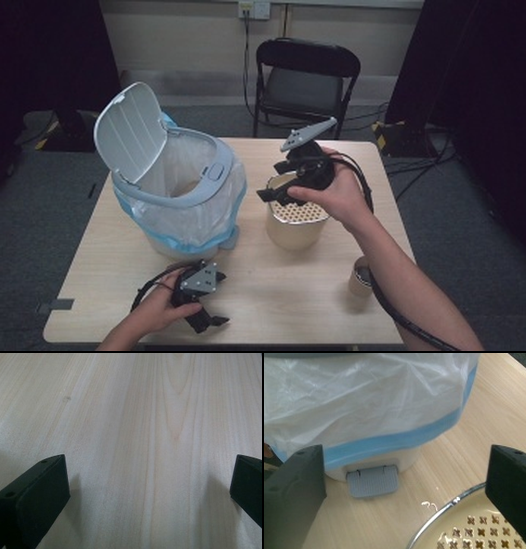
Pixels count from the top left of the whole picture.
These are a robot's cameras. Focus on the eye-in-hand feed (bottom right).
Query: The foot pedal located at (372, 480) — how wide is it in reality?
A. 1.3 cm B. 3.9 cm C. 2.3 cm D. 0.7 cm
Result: B
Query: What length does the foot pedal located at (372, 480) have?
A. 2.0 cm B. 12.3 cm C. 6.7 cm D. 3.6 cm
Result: C
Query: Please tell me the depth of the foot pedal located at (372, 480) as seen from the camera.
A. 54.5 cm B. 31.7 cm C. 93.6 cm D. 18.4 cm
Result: B
